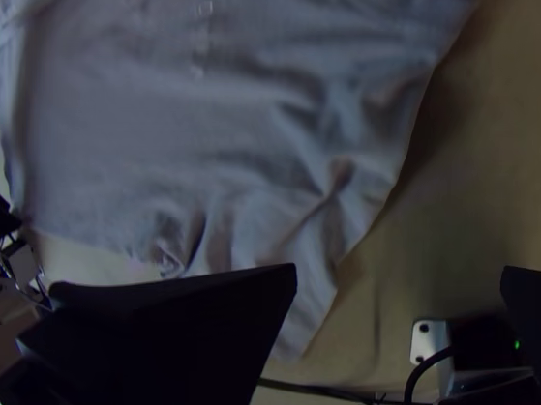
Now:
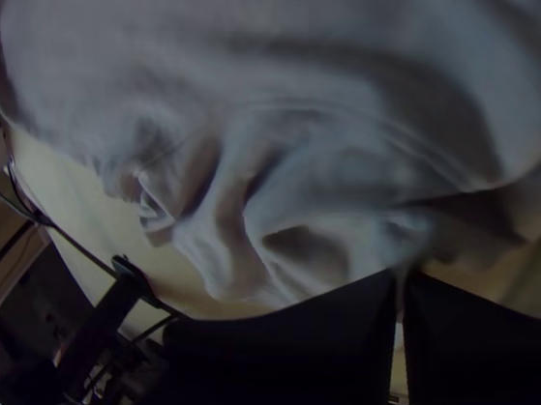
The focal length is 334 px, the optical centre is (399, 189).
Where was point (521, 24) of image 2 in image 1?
[303, 123]
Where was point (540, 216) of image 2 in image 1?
[358, 208]
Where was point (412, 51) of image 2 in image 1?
[271, 149]
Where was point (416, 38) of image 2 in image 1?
[271, 142]
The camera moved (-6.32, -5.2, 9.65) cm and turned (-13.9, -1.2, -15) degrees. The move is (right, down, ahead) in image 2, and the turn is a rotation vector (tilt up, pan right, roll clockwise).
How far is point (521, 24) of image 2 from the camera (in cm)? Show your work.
In image 1: (303, 123)
Lens distortion: too large to triangulate
Depth ≈ 7.0 cm
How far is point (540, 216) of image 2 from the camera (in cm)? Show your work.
In image 1: (358, 208)
Lens distortion: too large to triangulate
Depth ≈ 10.3 cm
